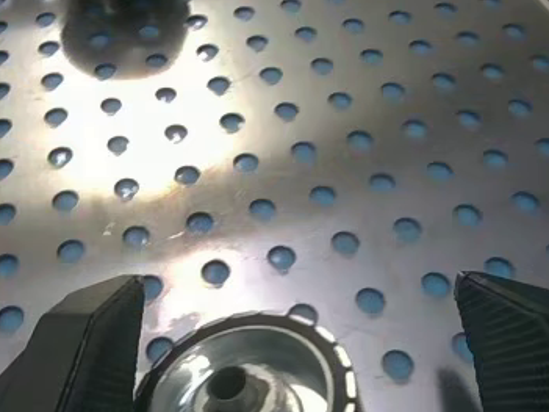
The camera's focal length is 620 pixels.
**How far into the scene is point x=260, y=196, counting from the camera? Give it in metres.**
0.149 metres.

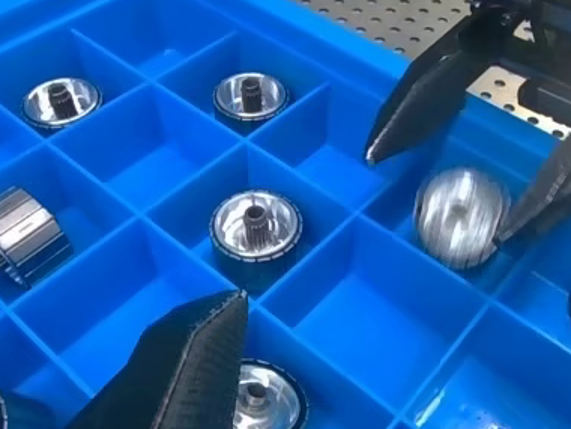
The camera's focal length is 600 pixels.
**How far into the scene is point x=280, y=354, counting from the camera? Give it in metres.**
0.196 metres.

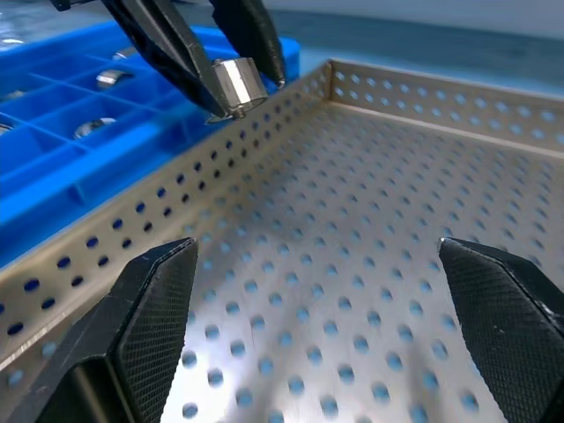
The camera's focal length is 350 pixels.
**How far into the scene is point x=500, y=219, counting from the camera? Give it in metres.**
0.205 metres.

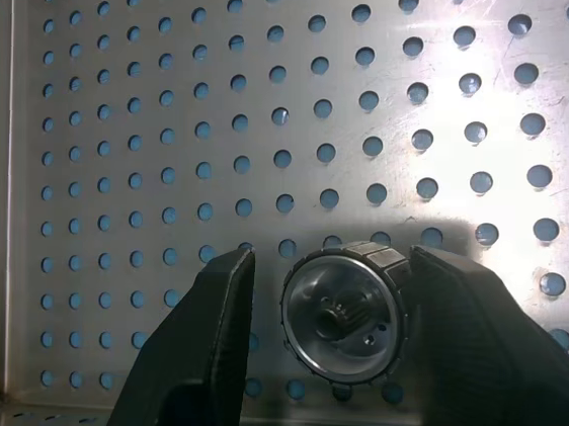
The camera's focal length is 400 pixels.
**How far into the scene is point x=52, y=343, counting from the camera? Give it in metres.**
0.159 metres.

